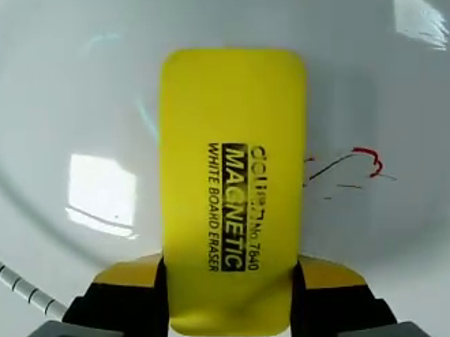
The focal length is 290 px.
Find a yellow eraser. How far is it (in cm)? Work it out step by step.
Pixel: (232, 104)
Edges: (161, 193), (300, 193)
Size in the image = 300 − 161 = 139 px
True size ≈ 4.3 cm
Distance = focal length × true size / size in the image = 290 × 4.3 / 139 = 9.0 cm
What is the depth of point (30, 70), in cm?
12.4
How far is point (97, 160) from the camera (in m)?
0.122
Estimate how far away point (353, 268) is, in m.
0.118
